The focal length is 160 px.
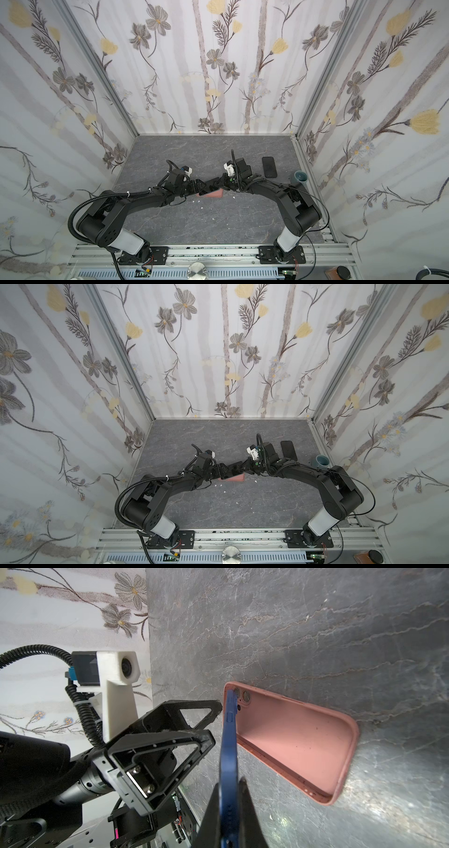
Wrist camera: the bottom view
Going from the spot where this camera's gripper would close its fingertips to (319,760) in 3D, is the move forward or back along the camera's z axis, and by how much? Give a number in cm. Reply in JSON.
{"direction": "forward", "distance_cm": 4.4}

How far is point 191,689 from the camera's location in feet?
1.073

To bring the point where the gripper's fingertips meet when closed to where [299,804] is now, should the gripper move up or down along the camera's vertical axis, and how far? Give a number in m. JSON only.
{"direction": "down", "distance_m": 0.046}

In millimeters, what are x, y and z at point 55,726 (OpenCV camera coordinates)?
(-542, 70, 494)

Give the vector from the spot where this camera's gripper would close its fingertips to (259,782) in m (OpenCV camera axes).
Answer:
(0.038, 0.044, 0.104)

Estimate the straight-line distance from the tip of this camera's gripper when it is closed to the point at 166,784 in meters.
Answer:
0.077

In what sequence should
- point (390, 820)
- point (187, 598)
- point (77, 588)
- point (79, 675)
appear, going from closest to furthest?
point (390, 820) → point (79, 675) → point (187, 598) → point (77, 588)

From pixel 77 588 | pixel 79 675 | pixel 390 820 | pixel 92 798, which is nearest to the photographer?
pixel 390 820

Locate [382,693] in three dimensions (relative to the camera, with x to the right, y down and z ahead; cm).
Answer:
(9.8, -0.5, 10.3)

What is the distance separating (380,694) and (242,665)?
0.438 feet

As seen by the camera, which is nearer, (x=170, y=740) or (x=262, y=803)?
(x=170, y=740)

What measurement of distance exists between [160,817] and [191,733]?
1.243 feet

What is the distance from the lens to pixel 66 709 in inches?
19.77

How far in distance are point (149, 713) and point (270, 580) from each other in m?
0.191

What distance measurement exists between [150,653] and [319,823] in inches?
24.24

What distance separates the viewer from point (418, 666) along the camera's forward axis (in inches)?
3.55

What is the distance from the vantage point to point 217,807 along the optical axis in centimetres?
7.2

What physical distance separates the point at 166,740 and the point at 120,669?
0.082 meters

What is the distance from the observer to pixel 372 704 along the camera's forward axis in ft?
0.352

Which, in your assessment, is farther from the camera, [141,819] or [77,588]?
[77,588]

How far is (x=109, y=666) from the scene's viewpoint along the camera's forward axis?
0.150 meters

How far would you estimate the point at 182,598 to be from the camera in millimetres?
317

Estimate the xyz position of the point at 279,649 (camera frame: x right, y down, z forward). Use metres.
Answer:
(0.049, -0.049, 0.158)

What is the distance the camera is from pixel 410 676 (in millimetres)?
93

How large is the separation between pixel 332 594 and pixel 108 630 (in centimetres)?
64.1

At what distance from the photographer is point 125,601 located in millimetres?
532
